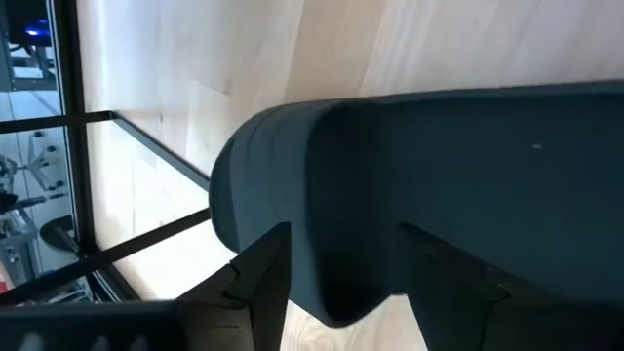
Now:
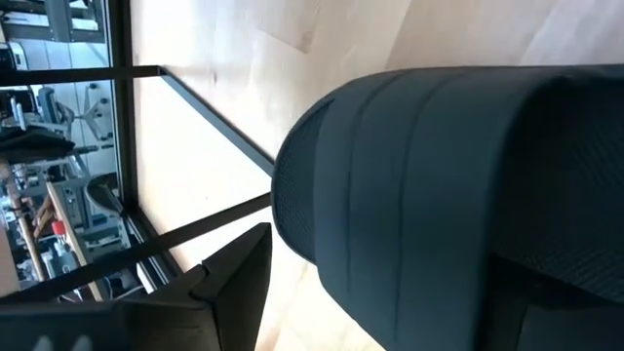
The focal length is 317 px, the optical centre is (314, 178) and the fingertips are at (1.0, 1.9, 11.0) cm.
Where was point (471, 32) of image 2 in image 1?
[330, 74]
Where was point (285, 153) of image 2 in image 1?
[215, 173]
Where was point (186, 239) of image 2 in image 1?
[131, 252]
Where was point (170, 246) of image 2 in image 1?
[114, 259]
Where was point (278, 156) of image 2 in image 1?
[211, 176]
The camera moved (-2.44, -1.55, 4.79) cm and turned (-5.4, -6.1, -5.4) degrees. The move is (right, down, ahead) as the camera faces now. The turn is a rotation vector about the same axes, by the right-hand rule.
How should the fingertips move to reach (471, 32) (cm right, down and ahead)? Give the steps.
In image 1: (330, 74)
Lens distortion: small
With the camera's turn undone = (330, 74) rotated by (5.4, 6.1, 5.4) degrees = (377, 42)
Parallax in x = 377 − 471 = -94 px
Pixels from centre = 377 − 314 = 63 px
Depth = (focal length × move right − pixels from centre × move ahead) ÷ parallax = (317 × (-2.44) − 63 × 4.79) ÷ (-94) = (-773.48 − 301.77) ÷ (-94) = -1075.25 ÷ (-94) = 11.4 cm
Right of the camera = (x − centre x) × depth ÷ focal length = (471 − 314) × 11.4 ÷ 317 = 5.6 cm
Down from the camera = (y − centre y) × depth ÷ focal length = (32 − 178) × 11.4 ÷ 317 = -5.3 cm
From the fingertips = (right, down, depth) − fingertips = (5.6, -5.3, 11.4) − (1.0, 1.9, 11.0) = (4.6, -7.2, 0.4) cm
If I closed now, would that point be between the fingertips? no
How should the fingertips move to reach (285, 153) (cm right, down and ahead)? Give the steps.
In image 1: (215, 173)
Lens distortion: small
With the camera's turn undone = (215, 173) rotated by (5.4, 6.1, 5.4) degrees = (253, 136)
Parallax in x = 253 − 285 = -32 px
Pixels from centre = 253 − 314 = -61 px
Depth = (focal length × move right − pixels from centre × move ahead) ÷ parallax = (317 × (-2.44) − (-61) × 4.79) ÷ (-32) = (-773.48 − (-292.19)) ÷ (-32) = -481.29 ÷ (-32) = 15.0 cm
Right of the camera = (x − centre x) × depth ÷ focal length = (285 − 314) × 15.0 ÷ 317 = -1.4 cm
Down from the camera = (y − centre y) × depth ÷ focal length = (153 − 178) × 15.0 ÷ 317 = -1.2 cm
From the fingertips = (right, down, depth) − fingertips = (-1.4, -1.2, 15.0) − (1.0, 1.9, 11.0) = (-2.4, -3.1, 4.0) cm
If I closed now, would that point be between the fingertips? no
